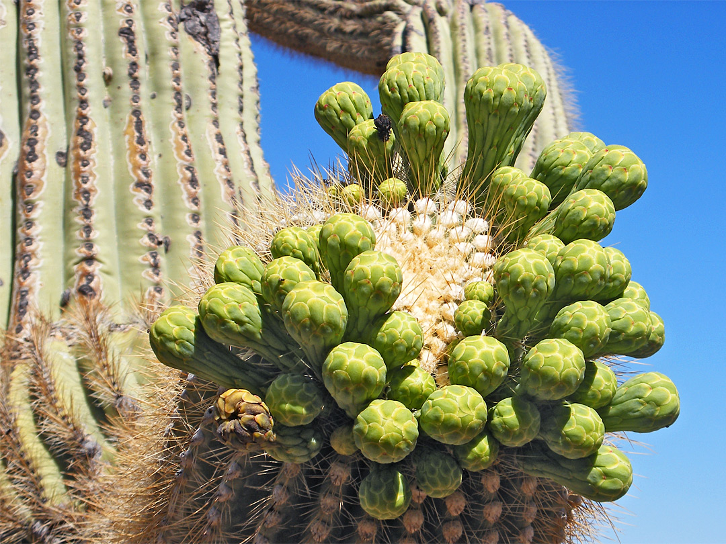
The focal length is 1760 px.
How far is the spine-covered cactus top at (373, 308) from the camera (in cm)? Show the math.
Opposite edges: (148, 326), (664, 326)
Real span ≈ 24.9 cm
Apparent span = 664 - 148 = 516 px
Distance = focal length · real span / apparent span = 1760 · 24.9 / 516 = 84.9 cm
